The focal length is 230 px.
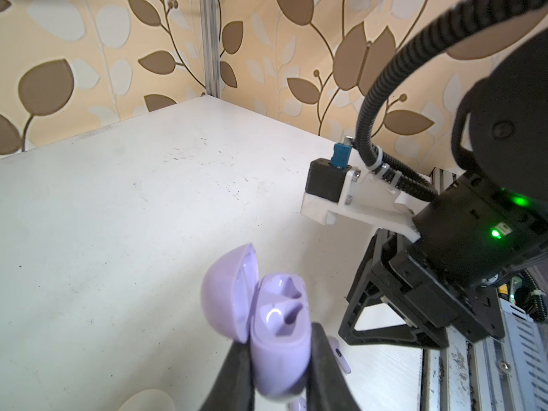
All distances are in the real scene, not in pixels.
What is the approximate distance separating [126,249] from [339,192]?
0.950 feet

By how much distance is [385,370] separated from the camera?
23.7 cm

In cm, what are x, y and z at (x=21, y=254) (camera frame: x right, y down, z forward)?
(-31.0, 5.6, 29.3)

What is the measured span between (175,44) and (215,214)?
1.772ft

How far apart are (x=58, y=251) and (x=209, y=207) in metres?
0.193

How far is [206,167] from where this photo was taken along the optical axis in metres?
0.468

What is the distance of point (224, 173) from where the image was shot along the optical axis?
1.505ft

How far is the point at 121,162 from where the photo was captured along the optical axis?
17.72 inches

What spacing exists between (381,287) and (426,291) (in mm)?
27

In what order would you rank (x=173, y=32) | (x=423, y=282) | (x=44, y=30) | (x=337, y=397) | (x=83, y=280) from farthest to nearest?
(x=173, y=32) → (x=44, y=30) → (x=83, y=280) → (x=423, y=282) → (x=337, y=397)

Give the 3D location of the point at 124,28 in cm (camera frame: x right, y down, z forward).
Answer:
(-34.0, -37.5, 53.1)

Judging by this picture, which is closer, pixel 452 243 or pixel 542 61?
pixel 542 61

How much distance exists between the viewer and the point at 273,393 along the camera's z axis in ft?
0.239

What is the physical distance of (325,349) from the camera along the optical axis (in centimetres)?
7.6

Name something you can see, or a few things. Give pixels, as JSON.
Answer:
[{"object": "lilac charging case", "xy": [265, 312]}]

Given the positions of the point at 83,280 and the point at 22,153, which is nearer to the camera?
the point at 83,280

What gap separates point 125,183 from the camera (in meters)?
0.407

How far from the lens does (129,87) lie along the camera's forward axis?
587 mm
